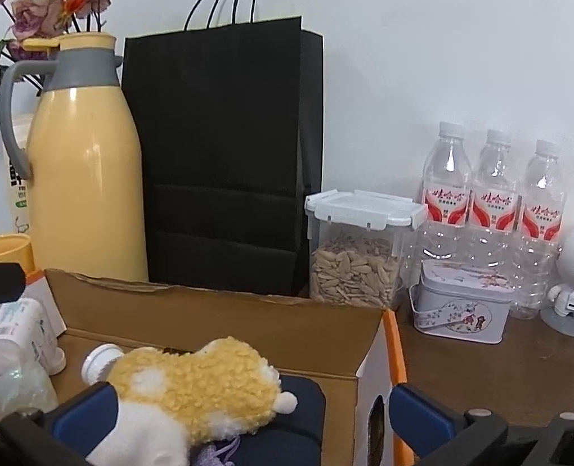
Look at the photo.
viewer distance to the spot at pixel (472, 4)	44.8 cm
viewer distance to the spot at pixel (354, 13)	49.8 cm
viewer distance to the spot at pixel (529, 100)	45.7 cm
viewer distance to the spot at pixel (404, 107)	51.3 cm
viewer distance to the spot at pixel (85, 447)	9.6 cm
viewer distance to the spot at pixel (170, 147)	50.6 cm
